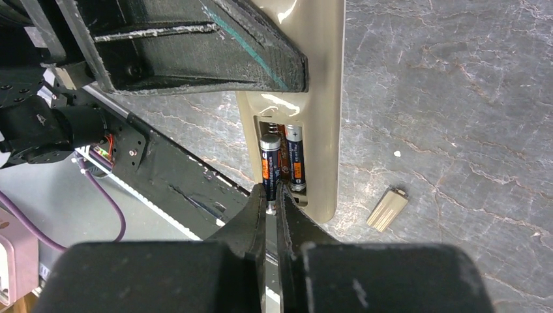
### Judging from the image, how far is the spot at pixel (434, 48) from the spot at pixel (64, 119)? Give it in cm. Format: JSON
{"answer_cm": 46.4}

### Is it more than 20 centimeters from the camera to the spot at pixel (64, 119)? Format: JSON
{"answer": true}

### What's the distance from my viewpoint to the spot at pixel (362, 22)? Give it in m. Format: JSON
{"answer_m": 0.291}

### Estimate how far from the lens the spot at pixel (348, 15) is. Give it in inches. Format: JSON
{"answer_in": 11.6}

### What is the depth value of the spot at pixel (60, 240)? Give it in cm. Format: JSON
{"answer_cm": 59.0}

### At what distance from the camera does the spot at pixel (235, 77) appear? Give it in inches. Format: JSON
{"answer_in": 4.3}

